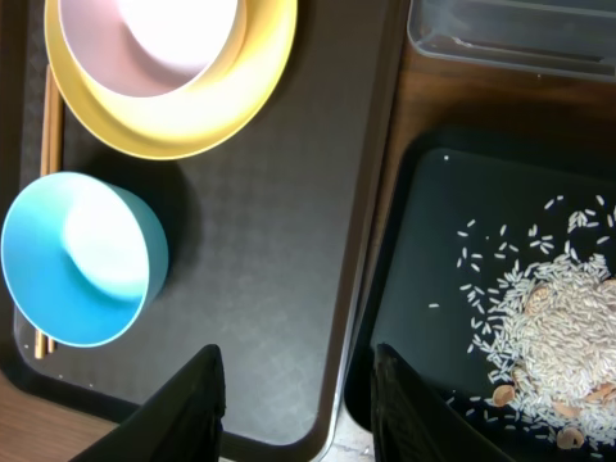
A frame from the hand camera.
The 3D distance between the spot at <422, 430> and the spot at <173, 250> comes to 275mm.
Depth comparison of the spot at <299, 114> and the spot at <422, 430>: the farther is the spot at <299, 114>.
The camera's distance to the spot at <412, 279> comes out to 275mm.
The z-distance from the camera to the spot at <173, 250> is 310mm.
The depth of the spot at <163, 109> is 292mm.
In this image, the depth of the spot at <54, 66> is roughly 288mm.
